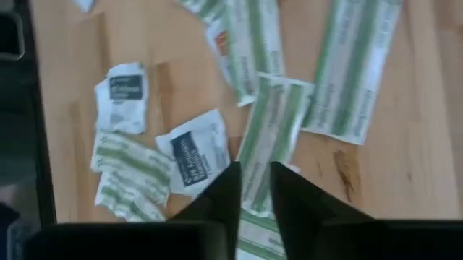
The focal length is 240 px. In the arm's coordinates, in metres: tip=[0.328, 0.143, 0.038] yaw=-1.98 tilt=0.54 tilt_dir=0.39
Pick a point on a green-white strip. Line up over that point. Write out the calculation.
Green-white strip: at (269, 126)
Spot straight below the gripper: (279, 159)
Gap right in the image ≈ -0.007 m
Gap up in the image ≈ 0.020 m
Image right, in the arm's axes = (cos(yaw), sin(yaw)) = (cos(-1.98), sin(-1.98)) = (-0.398, -0.917)
Image up, in the arm's axes = (-sin(yaw), cos(yaw)) = (0.917, -0.398)
Move = gap right × image right + gap up × image up = -0.007 × (-0.398, -0.917) + 0.020 × (0.917, -0.398) = (0.021, -0.002) m
New position = tip + move = (0.328, 0.143) + (0.021, -0.002) = (0.349, 0.141) m
Distance to move = √(0.021² + (-0.002)²) = 0.021 m
Lined up before moving (within 0.02 m)? 0.021 ≥ 0.02, so no
